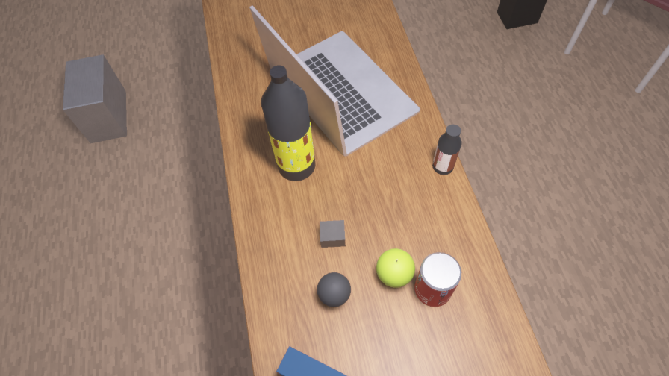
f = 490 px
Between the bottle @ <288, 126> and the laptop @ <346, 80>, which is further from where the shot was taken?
The farther one is the laptop.
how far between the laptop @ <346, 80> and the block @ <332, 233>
It's about 0.4 m.
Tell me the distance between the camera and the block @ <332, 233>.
1.0 m or so.
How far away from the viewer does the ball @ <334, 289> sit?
0.9 m from the camera.
